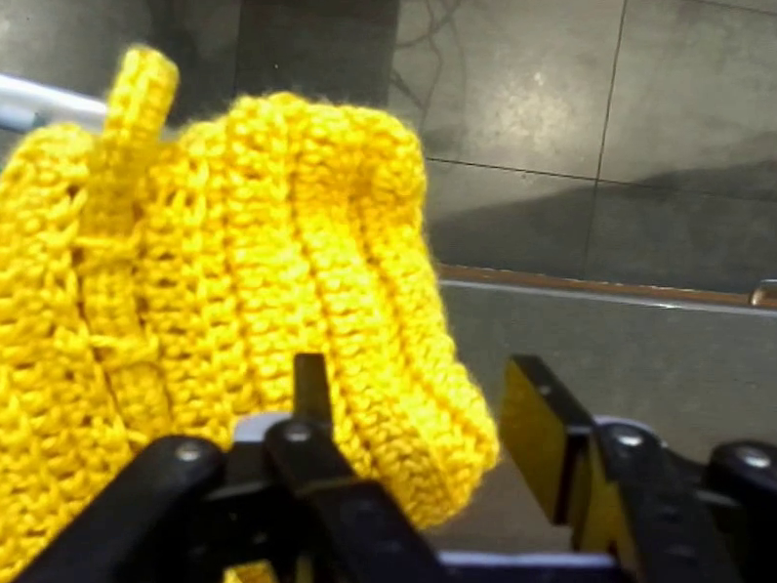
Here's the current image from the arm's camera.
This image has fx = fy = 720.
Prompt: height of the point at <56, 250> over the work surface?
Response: 5.1 centimetres

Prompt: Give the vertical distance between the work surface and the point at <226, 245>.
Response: 4.8 centimetres

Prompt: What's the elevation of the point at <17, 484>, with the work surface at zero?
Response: 5.7 centimetres

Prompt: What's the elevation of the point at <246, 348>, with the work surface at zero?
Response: 5.5 centimetres

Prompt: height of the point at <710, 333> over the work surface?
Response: 0.0 centimetres

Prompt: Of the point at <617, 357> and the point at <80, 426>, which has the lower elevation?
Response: the point at <617, 357>

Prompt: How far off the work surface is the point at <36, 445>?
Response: 5.6 centimetres

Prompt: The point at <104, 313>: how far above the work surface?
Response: 5.2 centimetres

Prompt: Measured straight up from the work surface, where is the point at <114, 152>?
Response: 5.4 centimetres

